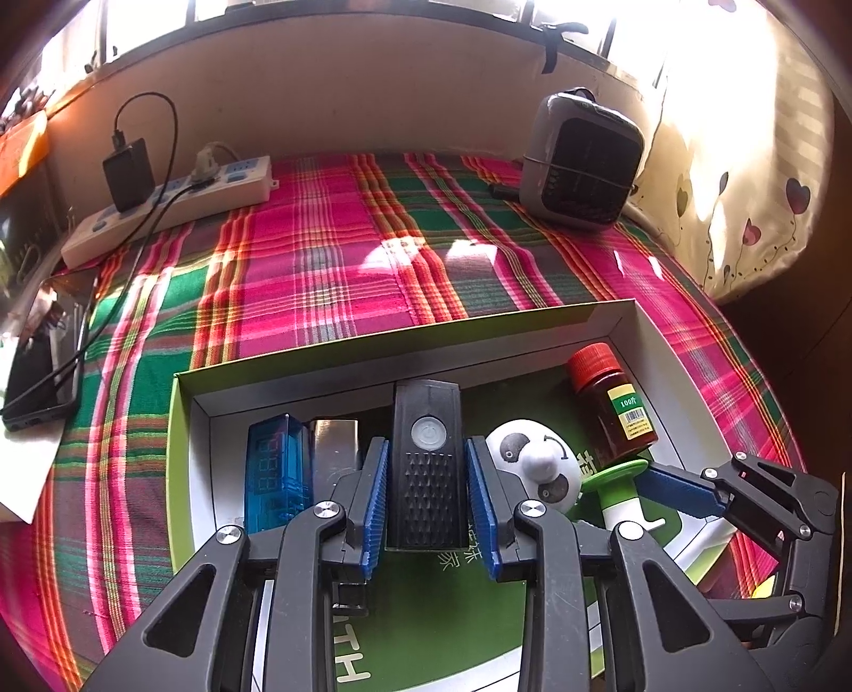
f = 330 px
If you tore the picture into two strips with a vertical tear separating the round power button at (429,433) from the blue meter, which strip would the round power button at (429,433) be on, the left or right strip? Right.
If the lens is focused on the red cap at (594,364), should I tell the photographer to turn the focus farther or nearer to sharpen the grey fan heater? Farther.
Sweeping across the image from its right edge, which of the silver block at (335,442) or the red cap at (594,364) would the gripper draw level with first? The red cap.
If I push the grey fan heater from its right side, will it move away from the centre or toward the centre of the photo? Toward the centre.
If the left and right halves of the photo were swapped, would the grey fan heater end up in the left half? Yes.
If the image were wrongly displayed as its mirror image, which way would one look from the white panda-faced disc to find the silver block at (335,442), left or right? Right.
